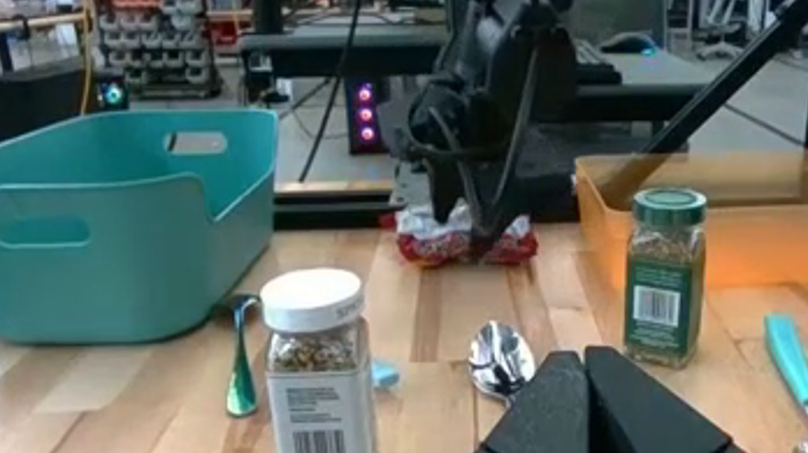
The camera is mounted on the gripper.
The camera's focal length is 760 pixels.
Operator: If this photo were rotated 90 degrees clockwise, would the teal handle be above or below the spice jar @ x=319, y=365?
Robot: below
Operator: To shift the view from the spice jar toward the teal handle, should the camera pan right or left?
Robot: right
